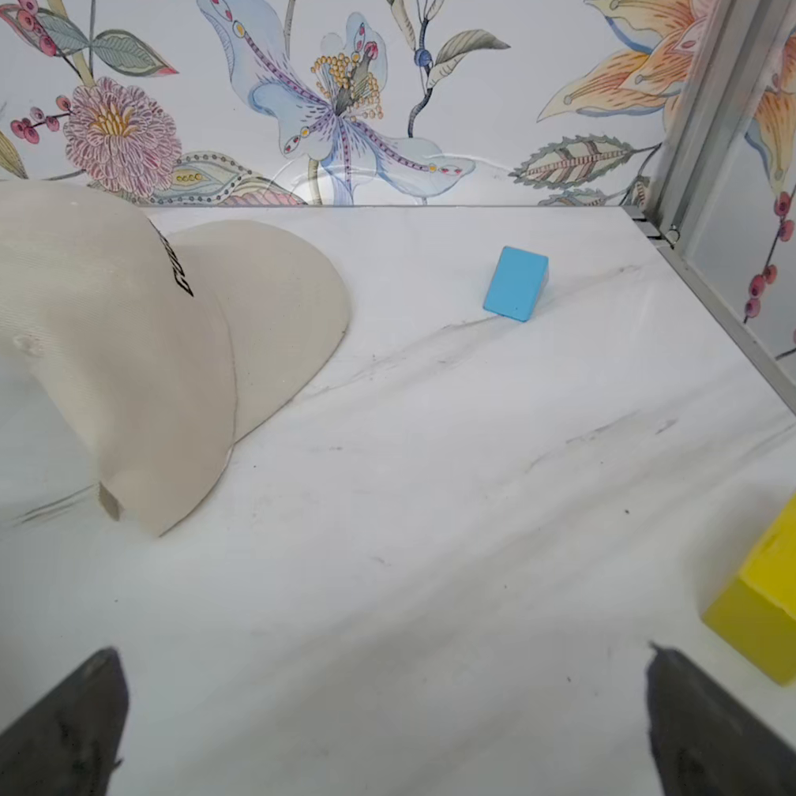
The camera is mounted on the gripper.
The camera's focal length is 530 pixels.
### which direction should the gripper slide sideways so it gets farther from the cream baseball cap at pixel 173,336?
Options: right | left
right

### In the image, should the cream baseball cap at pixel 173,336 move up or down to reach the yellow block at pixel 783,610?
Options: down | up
down

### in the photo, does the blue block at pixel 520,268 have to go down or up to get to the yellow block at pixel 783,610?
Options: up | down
down

